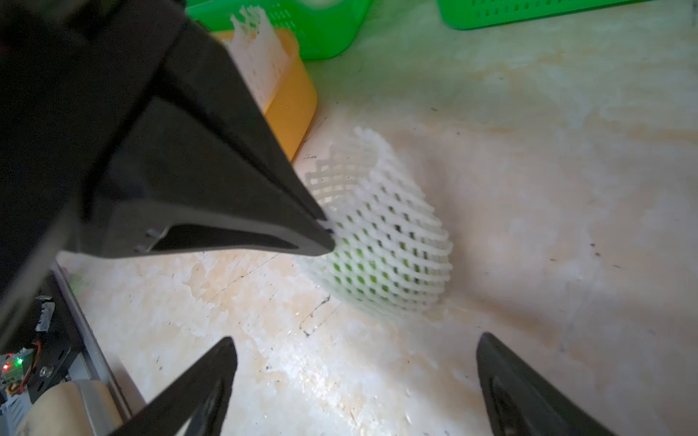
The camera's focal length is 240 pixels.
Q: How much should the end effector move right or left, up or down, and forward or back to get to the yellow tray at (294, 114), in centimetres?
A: 5.9 centimetres left, 6.2 centimetres up, 19.5 centimetres forward.
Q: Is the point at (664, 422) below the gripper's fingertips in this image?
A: Yes.
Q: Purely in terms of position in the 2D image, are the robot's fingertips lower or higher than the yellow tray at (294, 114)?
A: Lower.
